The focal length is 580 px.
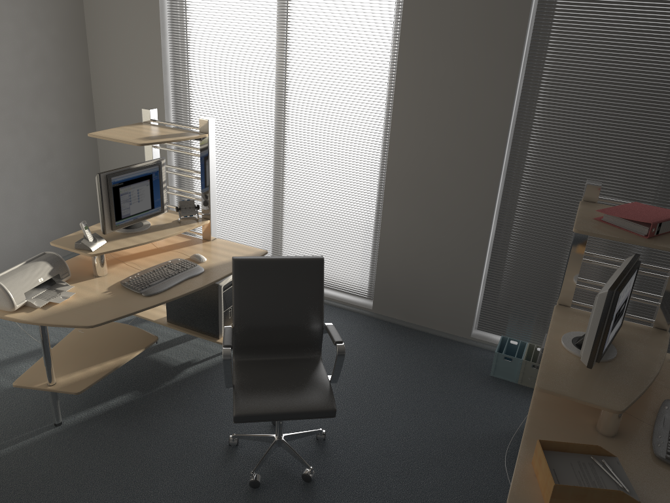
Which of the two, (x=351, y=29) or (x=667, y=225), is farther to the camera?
(x=351, y=29)

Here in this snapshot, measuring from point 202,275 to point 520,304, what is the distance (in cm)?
226

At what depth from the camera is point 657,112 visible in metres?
3.43

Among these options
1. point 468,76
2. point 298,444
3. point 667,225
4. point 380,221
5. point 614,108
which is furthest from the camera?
point 380,221

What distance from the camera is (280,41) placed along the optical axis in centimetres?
428

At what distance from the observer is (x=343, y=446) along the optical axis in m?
3.29

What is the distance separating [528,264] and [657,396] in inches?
59.4

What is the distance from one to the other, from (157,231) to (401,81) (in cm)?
190

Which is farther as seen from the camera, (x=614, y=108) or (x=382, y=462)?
(x=614, y=108)

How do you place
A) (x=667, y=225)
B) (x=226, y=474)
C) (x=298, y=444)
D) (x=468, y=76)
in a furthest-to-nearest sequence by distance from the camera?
1. (x=468, y=76)
2. (x=298, y=444)
3. (x=226, y=474)
4. (x=667, y=225)

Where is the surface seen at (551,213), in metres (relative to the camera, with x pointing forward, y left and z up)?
(3.88, -1.45, 0.26)

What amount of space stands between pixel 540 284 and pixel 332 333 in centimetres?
185

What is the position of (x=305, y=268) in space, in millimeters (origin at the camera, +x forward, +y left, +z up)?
(3079, 154, -89)

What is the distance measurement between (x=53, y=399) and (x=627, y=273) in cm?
300

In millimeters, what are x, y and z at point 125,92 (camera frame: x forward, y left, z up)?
(4980, 1800, 1367)

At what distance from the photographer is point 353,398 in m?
3.69

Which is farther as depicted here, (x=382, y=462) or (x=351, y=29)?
(x=351, y=29)

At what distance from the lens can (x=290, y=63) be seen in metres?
4.44

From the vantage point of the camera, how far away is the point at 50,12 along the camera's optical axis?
4594 millimetres

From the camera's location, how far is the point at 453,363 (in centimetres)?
412

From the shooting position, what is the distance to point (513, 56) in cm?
359

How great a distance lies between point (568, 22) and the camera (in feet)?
11.4

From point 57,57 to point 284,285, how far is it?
315 centimetres
